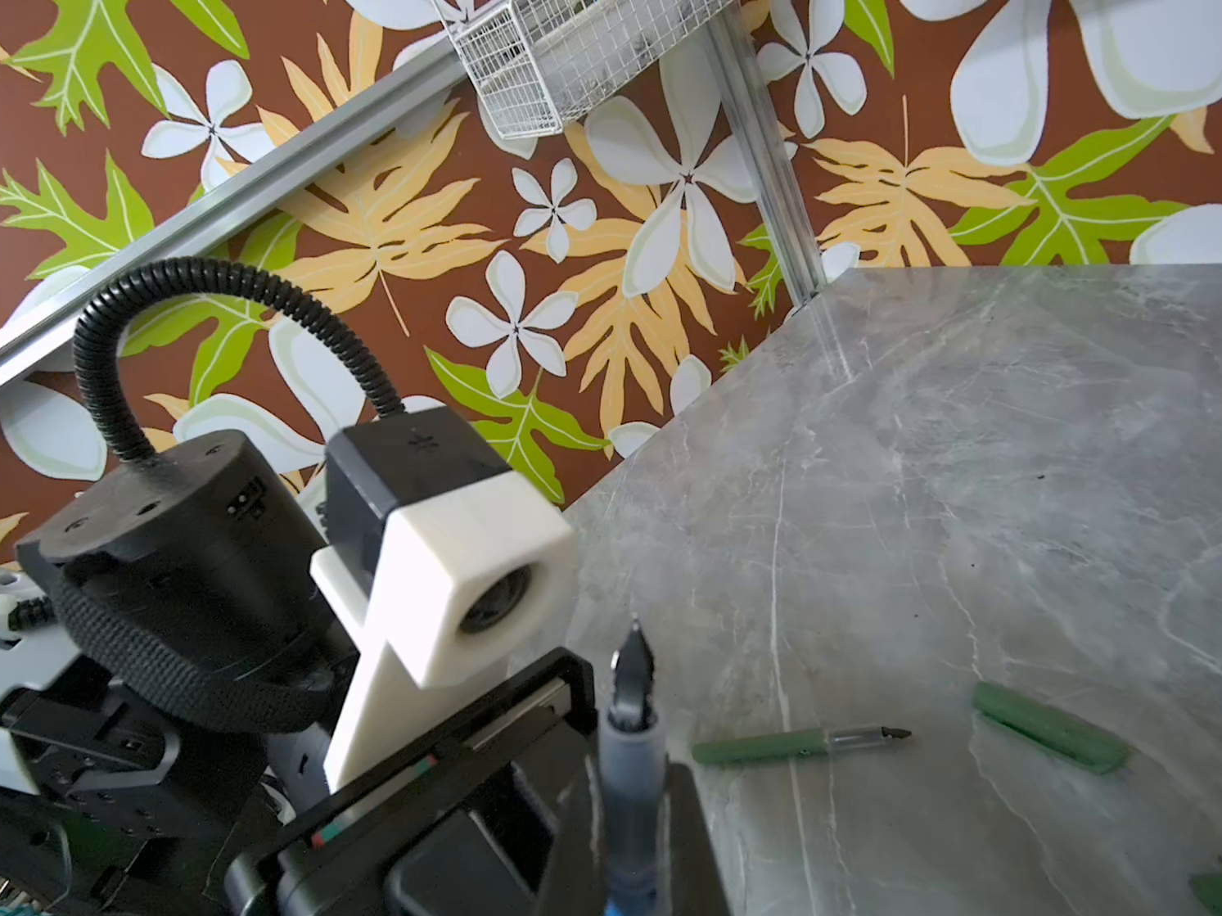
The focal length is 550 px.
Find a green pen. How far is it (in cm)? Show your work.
Position in the image: (805, 742)
Opposite edges: (692, 754), (910, 732)
Size in pixels = sqrt((910 - 692)^2 + (754 - 732)^2) = 219 px
True size: about 12.2 cm
Distance from the camera = focal length * true size / size in pixels = 550 * 12.2 / 219 = 30.6 cm
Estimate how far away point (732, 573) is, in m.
0.437
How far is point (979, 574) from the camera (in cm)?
32.9
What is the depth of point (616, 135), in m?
0.617
